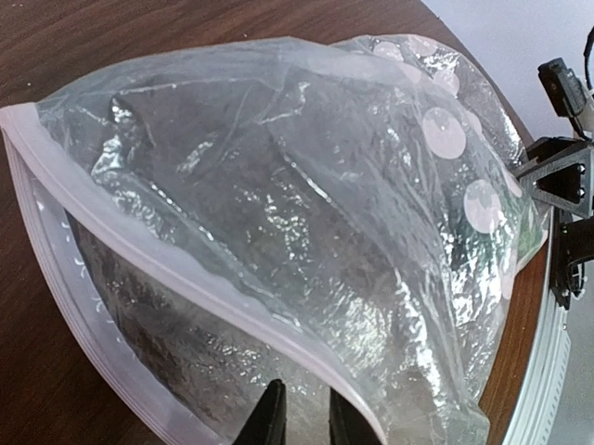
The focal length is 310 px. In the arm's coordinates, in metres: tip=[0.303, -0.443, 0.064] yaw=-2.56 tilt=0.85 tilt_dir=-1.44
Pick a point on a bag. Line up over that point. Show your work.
Bag: pixel (300, 212)
Spot straight below the gripper: (266, 376)
Offset right in the picture ≈ 0.014 m
Offset up in the picture ≈ 0.079 m
Picture right, in the arm's axes = (cos(yaw), sin(yaw)) = (cos(-2.56), sin(-2.56)) = (-0.836, -0.549)
Picture up, in the arm's axes = (-sin(yaw), cos(yaw)) = (0.549, -0.836)
Move = offset right * picture right + offset up * picture up = 0.014 * (-0.836, -0.549) + 0.079 * (0.549, -0.836) = (0.032, -0.074) m
Target = tip + move = (0.303, -0.443) + (0.032, -0.074) = (0.335, -0.517) m
Distance to move = sqrt(0.032^2 + (-0.074)^2) = 0.081 m
Lined up already (within 0.02 m)? 0.081 >= 0.02, so no
